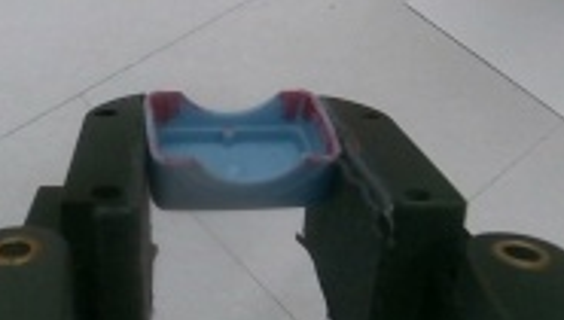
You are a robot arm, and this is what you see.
### camera distance: the spot at pixel column 288, row 239 less than the spot at pixel column 489, row 254? Answer yes or no.
No

### hey which is further back, the spot at pixel column 19, row 28 or the spot at pixel column 47, row 150
Use a full sentence.
When the spot at pixel column 19, row 28 and the spot at pixel column 47, row 150 are compared by camera distance, the farther is the spot at pixel column 19, row 28.

### Is the spot at pixel column 446, row 44 nearer than 290 mm to the camera or not? Answer yes or no.
Yes

